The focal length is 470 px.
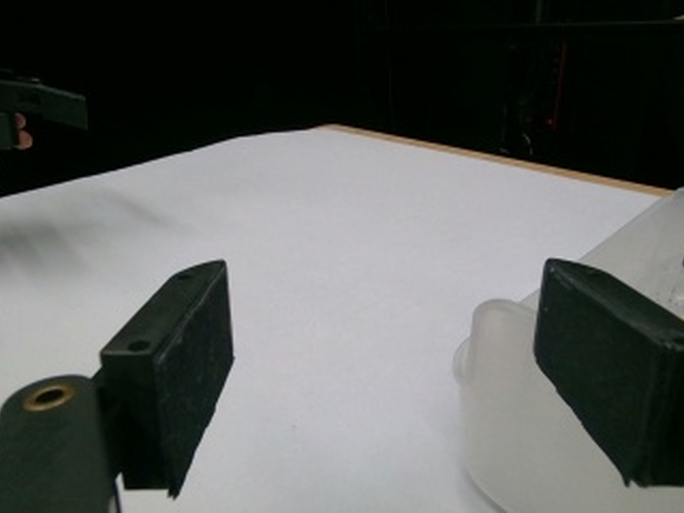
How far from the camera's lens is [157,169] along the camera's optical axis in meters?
0.557

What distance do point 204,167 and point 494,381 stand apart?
1.553ft

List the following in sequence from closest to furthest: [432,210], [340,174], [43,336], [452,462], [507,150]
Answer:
[452,462], [43,336], [432,210], [340,174], [507,150]

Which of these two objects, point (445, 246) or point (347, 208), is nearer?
point (445, 246)

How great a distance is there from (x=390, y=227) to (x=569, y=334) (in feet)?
0.961

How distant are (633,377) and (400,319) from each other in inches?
7.91

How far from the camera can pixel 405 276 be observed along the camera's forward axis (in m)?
0.309

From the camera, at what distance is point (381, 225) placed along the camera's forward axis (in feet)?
1.247

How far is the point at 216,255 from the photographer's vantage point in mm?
355

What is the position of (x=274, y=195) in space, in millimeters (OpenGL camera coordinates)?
(-66, 60, -458)

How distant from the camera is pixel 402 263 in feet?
1.065

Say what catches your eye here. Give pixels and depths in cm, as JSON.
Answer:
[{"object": "tub", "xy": [520, 428], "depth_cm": 14.6}]

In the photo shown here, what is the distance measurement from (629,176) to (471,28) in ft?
2.491

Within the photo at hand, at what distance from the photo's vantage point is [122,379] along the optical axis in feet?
0.210

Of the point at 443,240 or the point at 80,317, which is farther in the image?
the point at 443,240

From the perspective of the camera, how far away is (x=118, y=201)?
1.546 ft

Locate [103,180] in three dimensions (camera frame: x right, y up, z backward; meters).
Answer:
(-0.274, 0.087, -0.533)

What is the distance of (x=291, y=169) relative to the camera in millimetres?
520
